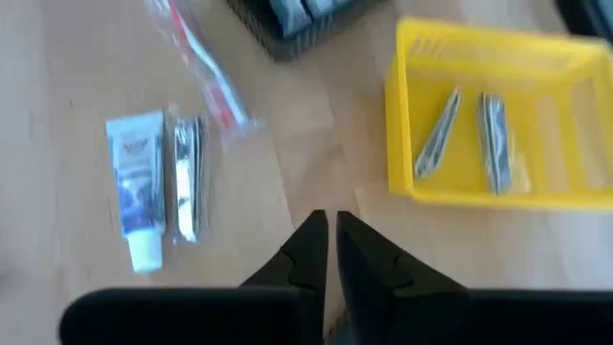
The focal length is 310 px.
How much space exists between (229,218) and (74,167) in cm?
10.4

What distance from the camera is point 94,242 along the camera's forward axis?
0.188 meters

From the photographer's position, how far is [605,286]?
23.0 centimetres

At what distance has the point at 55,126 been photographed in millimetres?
200

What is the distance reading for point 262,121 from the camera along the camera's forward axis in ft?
0.727

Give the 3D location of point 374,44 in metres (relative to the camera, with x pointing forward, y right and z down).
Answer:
(0.250, 0.057, -0.102)

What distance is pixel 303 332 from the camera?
3.4 centimetres

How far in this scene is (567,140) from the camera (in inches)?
8.83

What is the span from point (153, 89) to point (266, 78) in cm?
7.9

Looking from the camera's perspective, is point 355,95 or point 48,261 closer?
point 48,261

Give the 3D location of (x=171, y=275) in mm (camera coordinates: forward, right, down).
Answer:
(190, -82, 64)

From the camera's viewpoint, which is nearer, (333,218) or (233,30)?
(333,218)

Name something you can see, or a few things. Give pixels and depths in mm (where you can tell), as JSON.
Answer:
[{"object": "yellow basket", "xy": [450, 194]}, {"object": "small white tube", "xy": [137, 187], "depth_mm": 182}, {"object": "wrapped red-and-white toothbrush", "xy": [196, 57], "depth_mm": 226}]

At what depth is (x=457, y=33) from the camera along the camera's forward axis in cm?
19.4

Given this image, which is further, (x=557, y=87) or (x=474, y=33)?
(x=557, y=87)

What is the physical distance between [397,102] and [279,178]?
9.1cm

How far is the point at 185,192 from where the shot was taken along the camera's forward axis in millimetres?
197

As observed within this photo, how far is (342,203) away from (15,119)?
0.220 meters
